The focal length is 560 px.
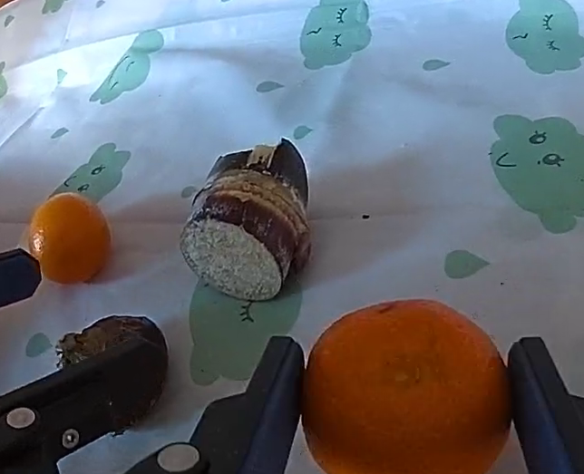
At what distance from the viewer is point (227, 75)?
0.303 meters

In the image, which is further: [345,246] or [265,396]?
[345,246]

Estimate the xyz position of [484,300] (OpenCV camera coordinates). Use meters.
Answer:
(0.057, 0.019, 0.158)

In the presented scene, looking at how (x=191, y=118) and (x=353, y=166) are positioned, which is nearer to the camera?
(x=353, y=166)

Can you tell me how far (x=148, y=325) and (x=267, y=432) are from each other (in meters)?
0.090

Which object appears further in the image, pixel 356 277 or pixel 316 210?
pixel 316 210

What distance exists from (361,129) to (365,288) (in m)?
0.088

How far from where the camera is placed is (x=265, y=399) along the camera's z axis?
9.7cm

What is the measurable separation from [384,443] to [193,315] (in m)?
0.106

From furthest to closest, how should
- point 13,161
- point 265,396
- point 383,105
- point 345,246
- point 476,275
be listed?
point 13,161, point 383,105, point 345,246, point 476,275, point 265,396

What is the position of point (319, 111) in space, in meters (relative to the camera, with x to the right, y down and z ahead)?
(0.012, -0.057, 0.253)

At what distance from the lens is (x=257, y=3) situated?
1.104 feet

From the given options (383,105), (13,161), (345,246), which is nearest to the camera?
(345,246)

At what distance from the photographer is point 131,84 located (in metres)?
0.345

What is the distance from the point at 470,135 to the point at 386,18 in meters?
0.124

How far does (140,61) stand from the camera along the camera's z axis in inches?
13.84

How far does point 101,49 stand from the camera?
376mm

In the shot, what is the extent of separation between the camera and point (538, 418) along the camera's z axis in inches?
3.38

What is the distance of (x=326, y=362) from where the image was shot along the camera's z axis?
110 millimetres

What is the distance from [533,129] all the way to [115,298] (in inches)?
6.97

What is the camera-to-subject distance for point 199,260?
184 mm

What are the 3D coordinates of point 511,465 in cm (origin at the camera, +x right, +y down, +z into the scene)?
(5.2, 5.8, 12.2)

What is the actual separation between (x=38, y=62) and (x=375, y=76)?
28.9 cm
